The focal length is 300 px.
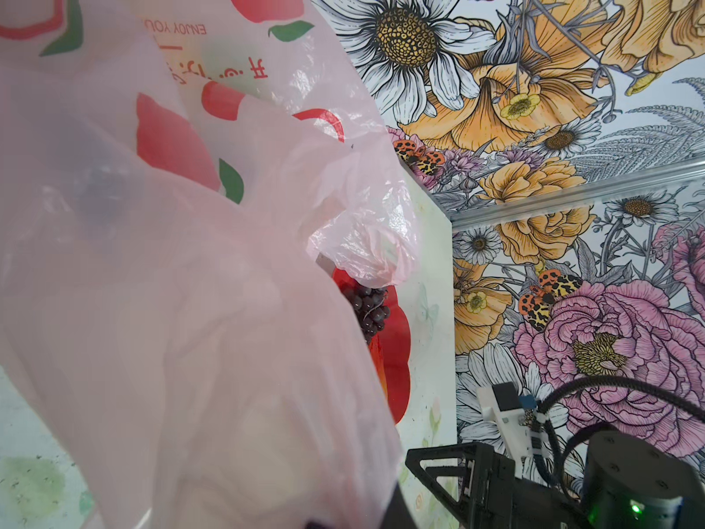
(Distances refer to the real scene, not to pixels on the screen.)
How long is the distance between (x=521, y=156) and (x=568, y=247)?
26.8cm

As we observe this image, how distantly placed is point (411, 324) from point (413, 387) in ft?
0.371

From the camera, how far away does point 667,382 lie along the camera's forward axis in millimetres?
582

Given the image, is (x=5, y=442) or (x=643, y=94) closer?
(x=5, y=442)

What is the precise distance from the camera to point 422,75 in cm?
50.8

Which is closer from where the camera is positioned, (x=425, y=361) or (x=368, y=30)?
(x=368, y=30)

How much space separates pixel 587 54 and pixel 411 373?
0.586 m

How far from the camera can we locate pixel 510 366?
76.0cm

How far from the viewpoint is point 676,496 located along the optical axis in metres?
0.207

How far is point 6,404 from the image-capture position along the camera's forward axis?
0.194m

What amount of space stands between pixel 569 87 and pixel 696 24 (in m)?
0.151

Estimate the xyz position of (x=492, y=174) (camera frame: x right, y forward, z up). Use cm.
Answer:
(35.4, 73.2, 21.3)

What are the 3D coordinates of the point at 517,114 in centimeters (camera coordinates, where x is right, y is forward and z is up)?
(32.2, 56.3, 27.4)

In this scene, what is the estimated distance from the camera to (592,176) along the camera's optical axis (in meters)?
0.701

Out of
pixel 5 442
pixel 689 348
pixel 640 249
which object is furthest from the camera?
pixel 640 249

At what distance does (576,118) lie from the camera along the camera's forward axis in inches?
21.98

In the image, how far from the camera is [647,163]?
25.47 inches

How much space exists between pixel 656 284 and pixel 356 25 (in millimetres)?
777

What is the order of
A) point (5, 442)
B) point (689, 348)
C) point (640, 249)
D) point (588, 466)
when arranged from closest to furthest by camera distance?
point (5, 442) → point (588, 466) → point (689, 348) → point (640, 249)

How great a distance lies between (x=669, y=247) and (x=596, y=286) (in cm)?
15.3

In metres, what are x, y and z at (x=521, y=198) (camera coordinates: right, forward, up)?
(0.470, 0.810, 0.173)

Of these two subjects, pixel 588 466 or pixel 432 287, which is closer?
pixel 588 466

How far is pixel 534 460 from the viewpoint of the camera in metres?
0.308
